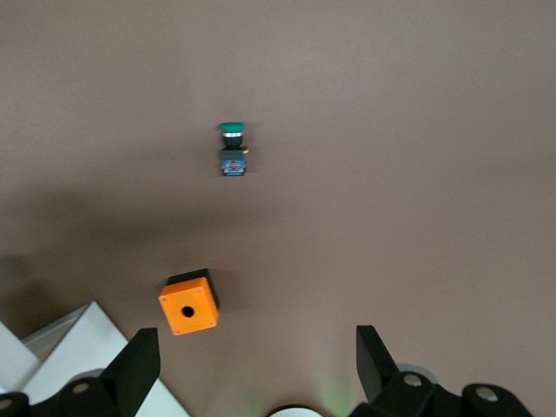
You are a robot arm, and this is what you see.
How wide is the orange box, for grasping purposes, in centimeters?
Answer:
It measures about 8.4cm.
